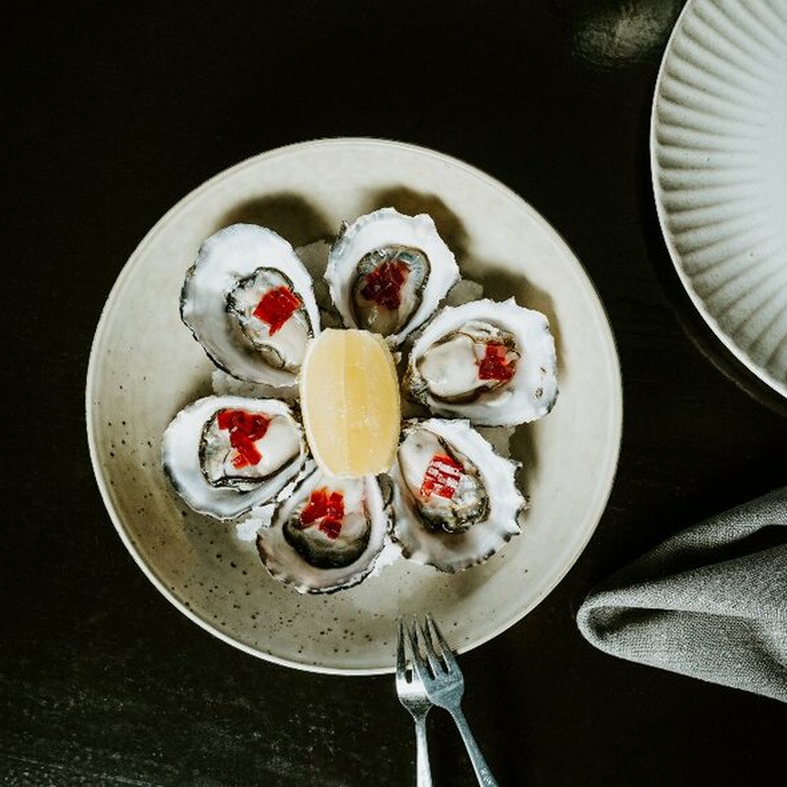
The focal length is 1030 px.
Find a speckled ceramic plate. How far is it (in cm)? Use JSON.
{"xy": [183, 372], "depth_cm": 50.0}
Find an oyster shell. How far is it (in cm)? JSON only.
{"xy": [251, 304], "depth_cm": 51.1}
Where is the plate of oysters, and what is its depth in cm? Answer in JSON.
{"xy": [351, 403], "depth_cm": 45.5}
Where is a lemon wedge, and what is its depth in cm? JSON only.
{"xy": [350, 403], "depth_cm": 45.5}
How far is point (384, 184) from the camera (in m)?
0.489
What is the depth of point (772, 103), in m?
0.509
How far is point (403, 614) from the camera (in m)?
0.502
